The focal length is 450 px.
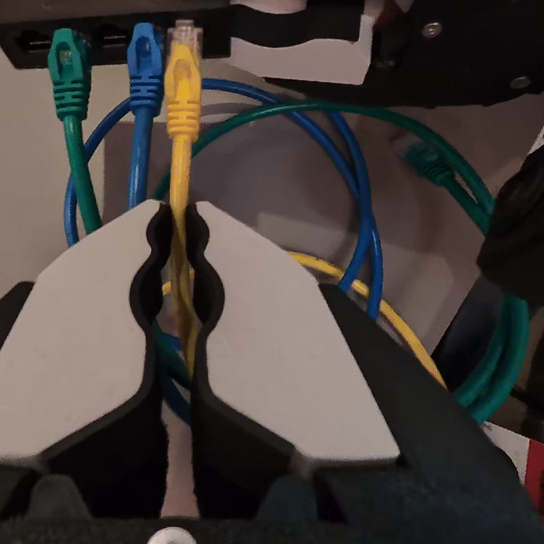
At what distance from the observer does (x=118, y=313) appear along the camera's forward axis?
3.27 inches

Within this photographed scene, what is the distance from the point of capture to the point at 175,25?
5.66 inches

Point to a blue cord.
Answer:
[145, 72]

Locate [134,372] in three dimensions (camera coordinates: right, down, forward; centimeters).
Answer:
(-2.3, 1.7, 7.3)

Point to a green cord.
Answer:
(69, 77)

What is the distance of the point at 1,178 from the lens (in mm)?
237

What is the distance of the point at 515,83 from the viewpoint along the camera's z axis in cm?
17.9

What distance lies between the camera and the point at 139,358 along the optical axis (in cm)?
7.5

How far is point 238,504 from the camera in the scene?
9.25 inches

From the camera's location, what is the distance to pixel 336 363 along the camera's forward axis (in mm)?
82

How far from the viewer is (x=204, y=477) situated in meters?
0.238

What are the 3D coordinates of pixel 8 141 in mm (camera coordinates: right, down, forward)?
(-157, -78, 239)
